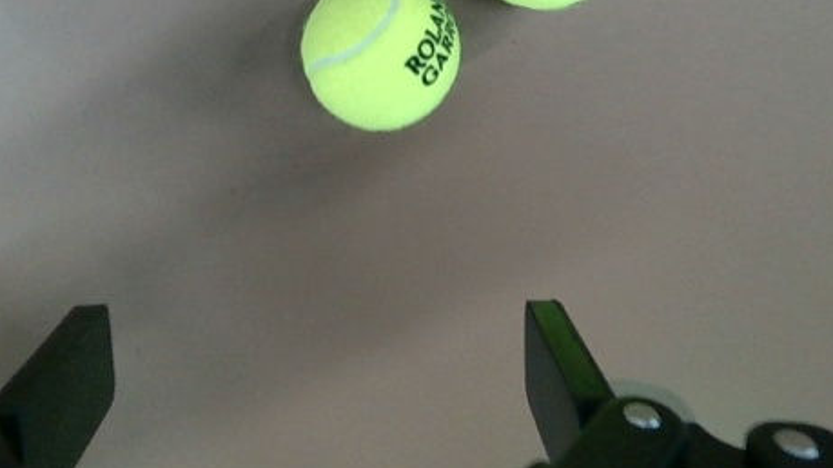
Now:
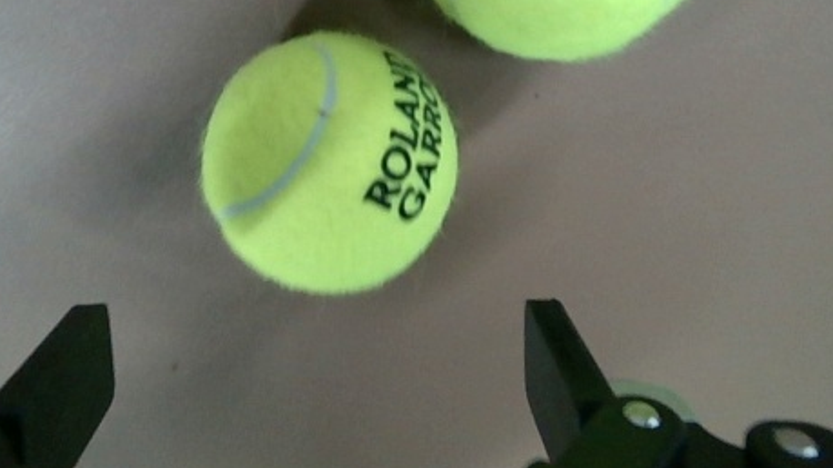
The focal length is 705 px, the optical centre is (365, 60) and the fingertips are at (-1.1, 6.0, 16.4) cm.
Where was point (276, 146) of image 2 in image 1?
[358, 27]
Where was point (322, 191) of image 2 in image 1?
[381, 56]
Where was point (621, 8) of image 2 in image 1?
out of view
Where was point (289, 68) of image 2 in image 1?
out of view
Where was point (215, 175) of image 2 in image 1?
[314, 38]
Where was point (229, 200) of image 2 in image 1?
[322, 54]
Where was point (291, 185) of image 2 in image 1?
[363, 50]
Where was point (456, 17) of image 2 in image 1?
out of view
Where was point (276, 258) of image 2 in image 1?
[344, 95]
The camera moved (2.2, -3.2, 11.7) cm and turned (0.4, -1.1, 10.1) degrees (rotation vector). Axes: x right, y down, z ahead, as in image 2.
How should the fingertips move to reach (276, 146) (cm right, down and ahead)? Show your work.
Match in image 1: (358, 27)
Lens distortion: small
Without the rotation = (358, 27) rotated by (-0.4, 1.1, -10.1) degrees = (366, 32)
Parallax in y = 32 - 146 = -114 px
Pixels from centre = 32 - 60 = -28 px
Depth = (focal length × move down - pixels from centre × move ahead) / parallax = (705 × (-3.2) - (-28) × 11.7) / (-114) = (-2256 - (-327.6)) / (-114) = -1928.4 / (-114) = 16.9 cm
Right of the camera = (x - centre x) × depth / focal length = (276 - 365) × 16.9 / 705 = -2.1 cm
Down from the camera = (y - centre y) × depth / focal length = (146 - 60) × 16.9 / 705 = 2.1 cm
From the fingertips = (right, down, depth) - fingertips = (-2.1, 2.1, 16.9) - (-1.1, 6.0, 16.4) = (-1.0, -3.9, 0.5) cm
Between the fingers? no
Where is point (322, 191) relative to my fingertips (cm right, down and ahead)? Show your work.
Match in image 1: (381, 56)
Lens distortion: small
Without the rotation = (381, 56) rotated by (-0.4, 1.1, -10.1) degrees = (394, 57)
Parallax in y = 57 - 191 = -134 px
Pixels from centre = 57 - 60 = -3 px
Depth = (focal length × move down - pixels from centre × move ahead) / parallax = (705 × (-3.2) - (-3) × 11.7) / (-134) = (-2256 - (-35.1)) / (-134) = -2220.9 / (-134) = 16.6 cm
Right of the camera = (x - centre x) × depth / focal length = (322 - 365) × 16.6 / 705 = -1.0 cm
Down from the camera = (y - centre y) × depth / focal length = (191 - 60) × 16.6 / 705 = 3.1 cm
From the fingertips = (right, down, depth) - fingertips = (-1.0, 3.1, 16.6) - (-1.1, 6.0, 16.4) = (0.1, -2.9, 0.2) cm
Between the fingers? no
